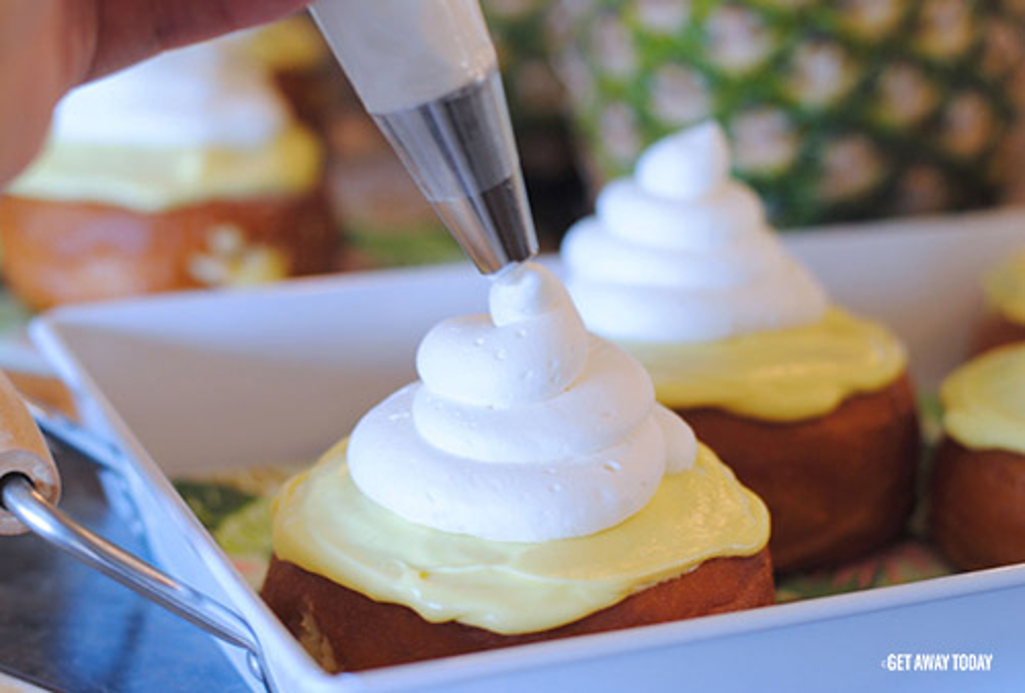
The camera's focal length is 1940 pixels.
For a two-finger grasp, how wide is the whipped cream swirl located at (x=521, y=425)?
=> 5.7 cm
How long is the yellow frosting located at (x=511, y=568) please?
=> 8.1 cm
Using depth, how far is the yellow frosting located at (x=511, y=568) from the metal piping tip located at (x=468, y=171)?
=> 6.5 cm
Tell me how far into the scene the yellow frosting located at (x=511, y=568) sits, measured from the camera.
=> 31.6 cm
